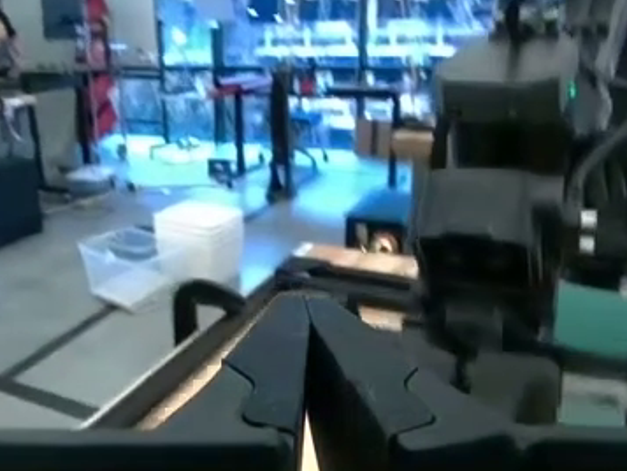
* **camera depth of point column 250, row 171:** 488 cm
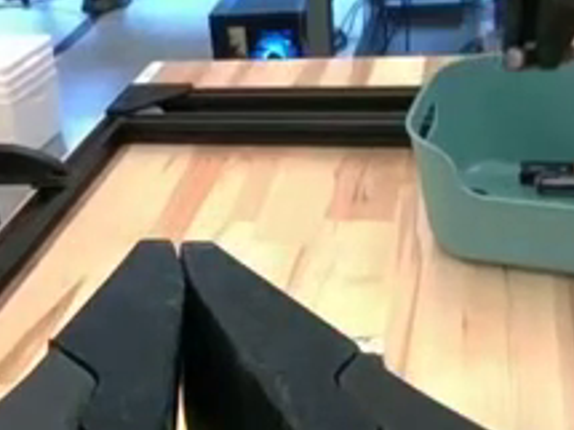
* **camera depth of point column 505, row 241:** 51 cm
